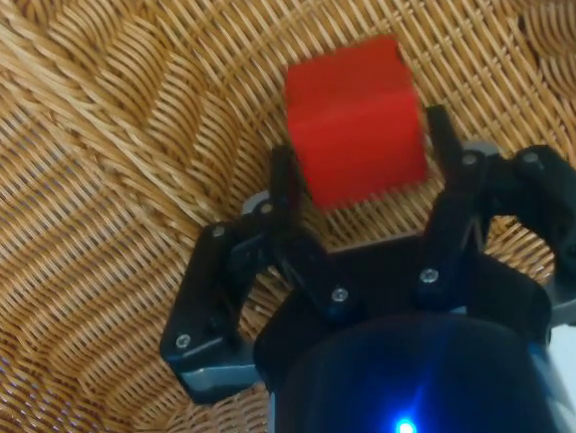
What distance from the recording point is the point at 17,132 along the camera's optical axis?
0.998 ft

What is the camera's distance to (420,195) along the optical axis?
329 millimetres

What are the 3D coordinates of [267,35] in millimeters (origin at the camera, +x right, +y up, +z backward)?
(-9, 82, -280)

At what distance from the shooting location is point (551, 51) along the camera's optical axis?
0.28 m

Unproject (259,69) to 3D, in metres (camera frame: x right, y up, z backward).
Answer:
(-0.013, 0.069, -0.289)

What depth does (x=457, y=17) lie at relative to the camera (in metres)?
0.28

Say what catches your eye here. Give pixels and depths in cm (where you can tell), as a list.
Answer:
- cube (356, 121)
- woven basket floor (116, 184): 25.9 cm

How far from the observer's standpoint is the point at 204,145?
276mm

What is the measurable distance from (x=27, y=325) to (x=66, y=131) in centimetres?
17.5

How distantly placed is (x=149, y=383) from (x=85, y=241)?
114 millimetres

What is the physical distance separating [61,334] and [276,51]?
0.22m

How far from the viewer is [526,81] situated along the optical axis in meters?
0.30

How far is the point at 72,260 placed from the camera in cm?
34.6

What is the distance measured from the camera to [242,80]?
0.29 m

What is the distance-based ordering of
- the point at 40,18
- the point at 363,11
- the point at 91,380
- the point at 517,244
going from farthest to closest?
the point at 91,380 > the point at 517,244 > the point at 363,11 > the point at 40,18

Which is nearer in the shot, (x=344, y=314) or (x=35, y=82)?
(x=344, y=314)

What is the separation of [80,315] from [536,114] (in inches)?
10.99
